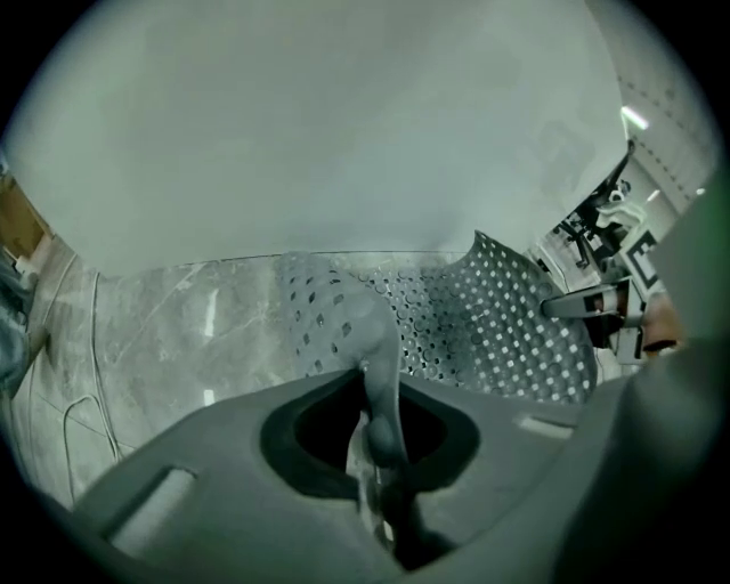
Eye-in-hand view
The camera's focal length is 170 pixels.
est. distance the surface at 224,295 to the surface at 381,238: 311 mm
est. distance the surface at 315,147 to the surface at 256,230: 162 mm
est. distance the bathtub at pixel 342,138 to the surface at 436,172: 148 mm
